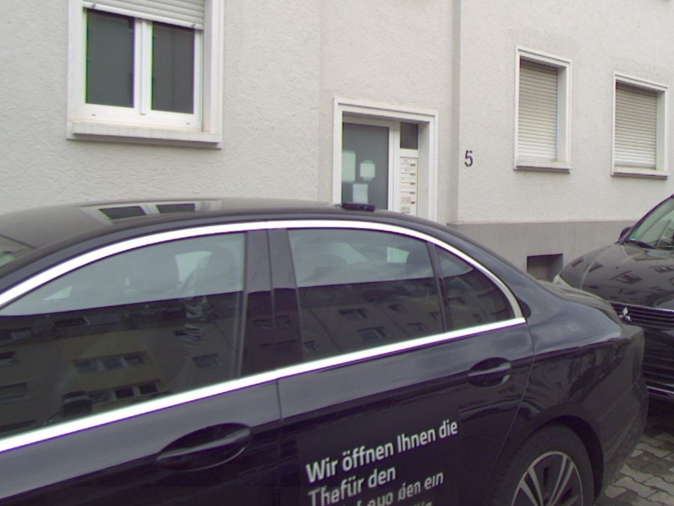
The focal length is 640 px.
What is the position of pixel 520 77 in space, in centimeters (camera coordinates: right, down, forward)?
(247, -228, 831)

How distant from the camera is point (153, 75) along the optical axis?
18.8 ft

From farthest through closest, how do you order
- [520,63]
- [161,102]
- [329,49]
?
[520,63]
[329,49]
[161,102]

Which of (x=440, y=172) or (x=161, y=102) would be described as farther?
(x=440, y=172)

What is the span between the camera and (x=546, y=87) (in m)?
8.91

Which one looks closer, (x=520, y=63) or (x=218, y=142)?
(x=218, y=142)

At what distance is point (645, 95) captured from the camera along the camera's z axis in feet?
34.5

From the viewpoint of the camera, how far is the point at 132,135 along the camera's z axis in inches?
214

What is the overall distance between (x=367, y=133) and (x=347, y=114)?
341 mm

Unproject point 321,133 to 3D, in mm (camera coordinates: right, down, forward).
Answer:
(-159, -1217, 6751)

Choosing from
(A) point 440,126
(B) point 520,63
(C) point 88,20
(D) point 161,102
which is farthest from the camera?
(B) point 520,63

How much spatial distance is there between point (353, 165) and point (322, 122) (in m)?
0.69

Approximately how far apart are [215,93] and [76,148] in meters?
1.30

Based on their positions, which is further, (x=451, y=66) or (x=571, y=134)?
(x=571, y=134)

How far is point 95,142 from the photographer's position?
535 centimetres

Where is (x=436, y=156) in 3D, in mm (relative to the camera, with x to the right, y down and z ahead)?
(1220, -1130, 7682)

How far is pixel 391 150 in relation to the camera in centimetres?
753

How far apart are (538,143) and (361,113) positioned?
314 cm

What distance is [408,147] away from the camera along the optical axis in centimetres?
796

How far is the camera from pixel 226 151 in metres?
6.02

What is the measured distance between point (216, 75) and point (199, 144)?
63 cm

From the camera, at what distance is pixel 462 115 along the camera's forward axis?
25.5 ft

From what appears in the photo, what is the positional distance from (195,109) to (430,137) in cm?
291
